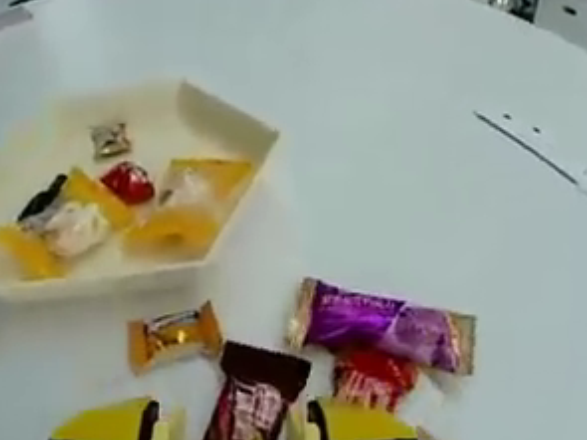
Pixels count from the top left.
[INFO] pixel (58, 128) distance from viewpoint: 11.5 in.
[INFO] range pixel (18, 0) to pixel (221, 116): 37.1 in.
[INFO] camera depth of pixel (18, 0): 31.3 in.
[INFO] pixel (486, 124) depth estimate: 14.4 in.
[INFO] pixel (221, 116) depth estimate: 11.4 in.
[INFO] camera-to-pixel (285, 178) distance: 11.1 in.
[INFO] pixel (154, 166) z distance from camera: 10.8 in.
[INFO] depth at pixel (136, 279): 7.0 in.
